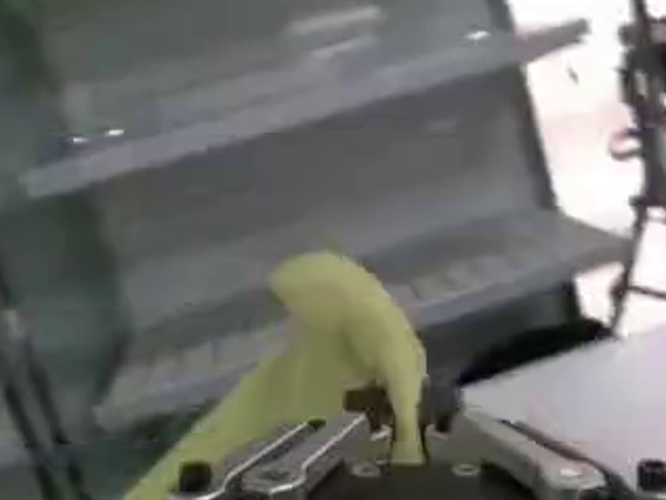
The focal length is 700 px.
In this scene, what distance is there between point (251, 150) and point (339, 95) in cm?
39.6

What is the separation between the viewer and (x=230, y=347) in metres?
1.162

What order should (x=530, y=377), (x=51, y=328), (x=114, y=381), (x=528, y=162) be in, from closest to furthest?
(x=530, y=377), (x=51, y=328), (x=114, y=381), (x=528, y=162)

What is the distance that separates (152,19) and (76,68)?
0.171m

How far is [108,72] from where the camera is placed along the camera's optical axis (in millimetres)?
1341

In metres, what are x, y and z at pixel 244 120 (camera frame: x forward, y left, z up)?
(1.018, 0.128, 0.189)

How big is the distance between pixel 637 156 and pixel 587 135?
126 mm

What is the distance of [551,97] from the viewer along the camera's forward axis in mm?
1463

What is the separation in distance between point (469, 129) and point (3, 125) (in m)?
0.867

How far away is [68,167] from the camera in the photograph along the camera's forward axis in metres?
1.008

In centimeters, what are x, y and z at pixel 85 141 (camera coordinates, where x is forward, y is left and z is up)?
(135.4, 47.8, 21.0)

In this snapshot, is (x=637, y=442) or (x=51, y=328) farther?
(x=51, y=328)

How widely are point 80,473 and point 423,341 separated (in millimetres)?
721

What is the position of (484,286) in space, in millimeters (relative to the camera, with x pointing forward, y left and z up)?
(1118, -246, -59)

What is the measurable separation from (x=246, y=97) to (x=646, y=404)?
3.346 feet

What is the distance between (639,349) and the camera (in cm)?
64.3

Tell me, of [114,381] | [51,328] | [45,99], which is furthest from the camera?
[45,99]

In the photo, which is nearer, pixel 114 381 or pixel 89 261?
pixel 114 381

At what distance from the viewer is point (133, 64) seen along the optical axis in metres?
1.345

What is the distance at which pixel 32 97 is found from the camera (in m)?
1.250

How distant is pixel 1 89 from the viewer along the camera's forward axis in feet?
3.618

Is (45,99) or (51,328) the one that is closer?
(51,328)

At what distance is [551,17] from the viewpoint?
155.7 cm
